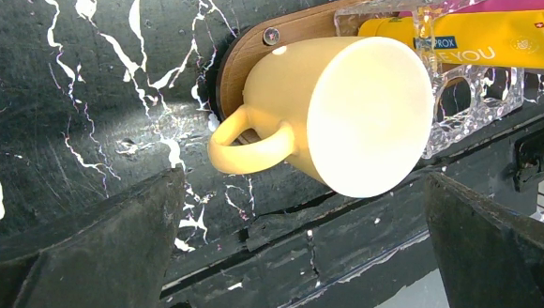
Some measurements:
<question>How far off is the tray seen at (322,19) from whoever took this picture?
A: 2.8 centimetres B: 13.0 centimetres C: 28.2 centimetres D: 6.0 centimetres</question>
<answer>C</answer>
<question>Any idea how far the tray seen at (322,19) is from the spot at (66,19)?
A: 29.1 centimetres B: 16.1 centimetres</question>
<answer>B</answer>
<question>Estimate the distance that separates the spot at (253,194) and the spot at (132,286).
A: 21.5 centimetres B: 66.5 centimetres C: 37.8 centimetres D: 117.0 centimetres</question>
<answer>A</answer>
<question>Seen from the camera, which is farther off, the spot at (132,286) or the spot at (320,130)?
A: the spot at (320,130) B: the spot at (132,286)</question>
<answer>A</answer>
